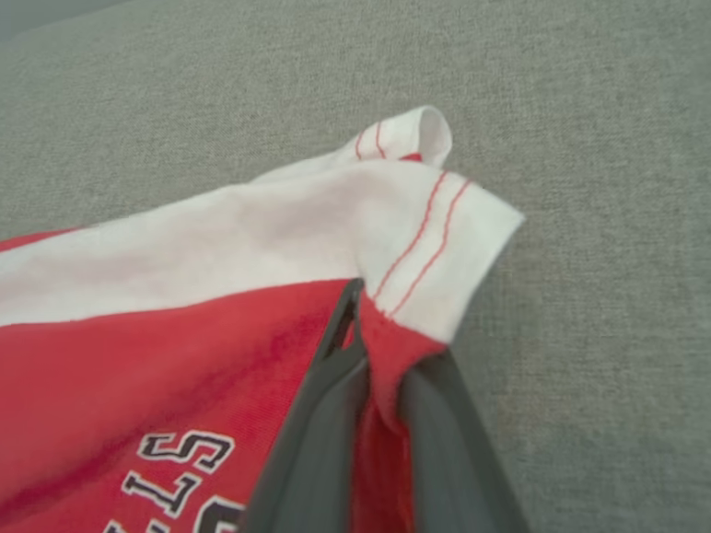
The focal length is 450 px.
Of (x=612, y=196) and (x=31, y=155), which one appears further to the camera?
(x=31, y=155)

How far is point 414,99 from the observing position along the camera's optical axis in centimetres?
16.2

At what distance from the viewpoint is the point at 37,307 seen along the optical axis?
0.536ft

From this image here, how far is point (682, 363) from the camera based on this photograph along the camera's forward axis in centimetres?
10.9

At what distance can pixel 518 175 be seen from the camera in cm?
13.8

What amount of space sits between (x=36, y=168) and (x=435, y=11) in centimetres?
19.3

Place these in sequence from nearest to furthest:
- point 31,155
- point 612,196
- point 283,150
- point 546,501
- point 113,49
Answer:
point 546,501, point 612,196, point 283,150, point 31,155, point 113,49

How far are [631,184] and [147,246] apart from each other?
151mm

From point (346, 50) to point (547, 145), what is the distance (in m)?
0.094

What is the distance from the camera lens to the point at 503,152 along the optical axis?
14.3 centimetres

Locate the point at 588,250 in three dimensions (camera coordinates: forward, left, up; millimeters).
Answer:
(124, -65, 4)

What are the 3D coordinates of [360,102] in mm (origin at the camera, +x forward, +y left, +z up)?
(169, -2, 62)

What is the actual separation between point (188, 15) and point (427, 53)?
14.8cm

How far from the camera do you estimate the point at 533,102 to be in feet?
0.485

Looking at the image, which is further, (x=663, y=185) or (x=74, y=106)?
(x=74, y=106)

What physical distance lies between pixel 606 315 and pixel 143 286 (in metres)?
0.142

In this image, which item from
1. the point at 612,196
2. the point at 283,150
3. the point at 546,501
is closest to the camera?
the point at 546,501

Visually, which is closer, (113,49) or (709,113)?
(709,113)

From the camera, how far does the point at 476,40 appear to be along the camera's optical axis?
0.546 ft

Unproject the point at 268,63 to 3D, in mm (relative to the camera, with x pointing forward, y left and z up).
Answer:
(195, 38, 89)

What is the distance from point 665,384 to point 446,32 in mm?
143

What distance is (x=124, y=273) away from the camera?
0.502ft

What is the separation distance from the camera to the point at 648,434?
10.6 cm
